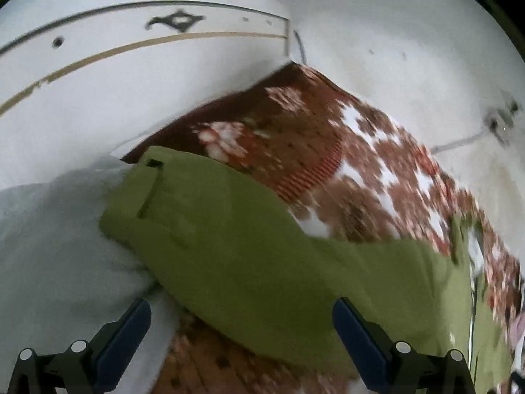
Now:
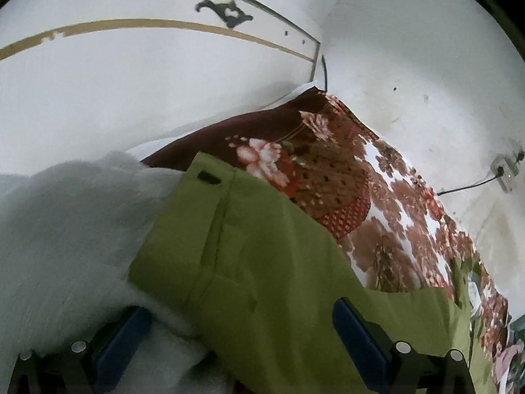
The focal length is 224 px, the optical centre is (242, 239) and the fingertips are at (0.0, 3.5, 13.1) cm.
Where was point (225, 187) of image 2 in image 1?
[166, 167]
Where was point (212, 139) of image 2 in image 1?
[177, 130]
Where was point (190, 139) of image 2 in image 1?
[159, 133]
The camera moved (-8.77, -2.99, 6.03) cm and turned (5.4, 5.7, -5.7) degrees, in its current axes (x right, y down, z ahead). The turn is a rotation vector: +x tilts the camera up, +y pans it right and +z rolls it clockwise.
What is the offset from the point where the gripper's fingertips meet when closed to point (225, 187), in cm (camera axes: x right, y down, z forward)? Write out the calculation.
Match in image 1: (166, 167)
Lens distortion: too large to triangulate
Depth ≈ 17.8 cm
Right of the camera ≈ -1.4 cm
Down from the camera ≈ -4.3 cm
From the fingertips = (right, down, depth) - fingertips = (-1.4, -4.3, 17.8) - (0.0, 3.5, 13.1) = (-1.4, -7.8, 4.7) cm
Is that point where the fingertips would close? no
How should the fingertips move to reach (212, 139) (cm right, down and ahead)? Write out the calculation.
Match in image 1: (177, 130)
Lens distortion: too large to triangulate
Depth ≈ 29.5 cm
Right of the camera ≈ -4.2 cm
Down from the camera ≈ -14.3 cm
From the fingertips = (right, down, depth) - fingertips = (-4.2, -14.3, 29.5) - (0.0, 3.5, 13.1) = (-4.2, -17.8, 16.4) cm
Is that point where the fingertips would close? no
